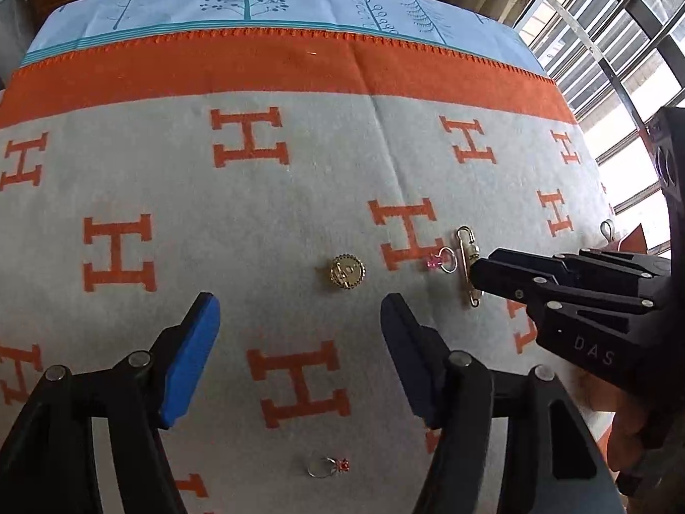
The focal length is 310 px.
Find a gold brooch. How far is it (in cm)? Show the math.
Location: (346, 271)
Opposite edges: (347, 254), (347, 289)
Apparent size = 289 - 254 = 35 px
Real size ~ 1.9 cm
Distance from the camera = focal length * real size / apparent size = 310 * 1.9 / 35 = 16.8 cm
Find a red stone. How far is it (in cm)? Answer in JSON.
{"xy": [328, 468], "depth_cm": 12.6}
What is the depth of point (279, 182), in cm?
18.2
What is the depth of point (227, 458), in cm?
12.1
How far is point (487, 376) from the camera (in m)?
0.062
